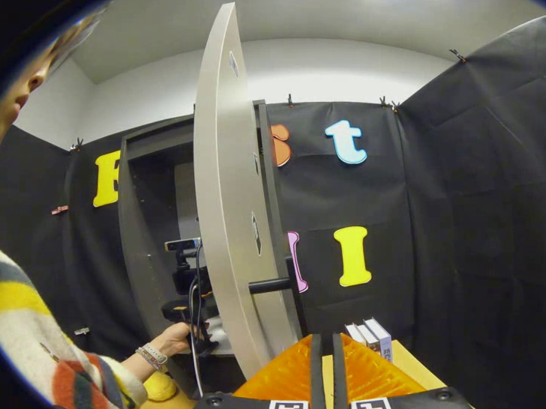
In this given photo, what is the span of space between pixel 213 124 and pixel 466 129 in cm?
102.9

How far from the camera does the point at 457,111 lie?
0.741m

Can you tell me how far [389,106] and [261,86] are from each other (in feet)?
2.755

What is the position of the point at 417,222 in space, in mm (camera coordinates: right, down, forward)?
(715, 88, 1044)

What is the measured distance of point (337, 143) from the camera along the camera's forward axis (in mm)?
1234

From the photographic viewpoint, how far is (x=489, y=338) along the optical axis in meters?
0.492

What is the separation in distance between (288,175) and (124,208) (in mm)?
803

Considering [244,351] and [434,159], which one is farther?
[434,159]

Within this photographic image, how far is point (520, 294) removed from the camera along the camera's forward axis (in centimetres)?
41.6

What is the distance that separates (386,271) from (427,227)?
0.325 meters

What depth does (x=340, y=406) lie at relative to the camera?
4.8 cm

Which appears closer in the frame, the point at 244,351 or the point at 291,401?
the point at 291,401

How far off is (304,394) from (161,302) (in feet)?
2.112

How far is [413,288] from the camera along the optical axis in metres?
1.010

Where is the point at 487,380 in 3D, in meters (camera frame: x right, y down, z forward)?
(0.830, 0.813, 0.403)

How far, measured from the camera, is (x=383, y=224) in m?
1.108

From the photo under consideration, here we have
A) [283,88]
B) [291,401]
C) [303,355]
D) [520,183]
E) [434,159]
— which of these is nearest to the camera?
[291,401]

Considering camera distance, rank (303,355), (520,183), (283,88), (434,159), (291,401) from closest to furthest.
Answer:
(291,401) < (303,355) < (520,183) < (434,159) < (283,88)

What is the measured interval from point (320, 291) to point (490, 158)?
38.95 inches

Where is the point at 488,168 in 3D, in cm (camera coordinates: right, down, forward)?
(76.1, -17.8, 60.7)

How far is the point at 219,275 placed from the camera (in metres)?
0.116

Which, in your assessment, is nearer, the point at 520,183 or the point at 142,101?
the point at 520,183

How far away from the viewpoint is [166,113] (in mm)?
1358
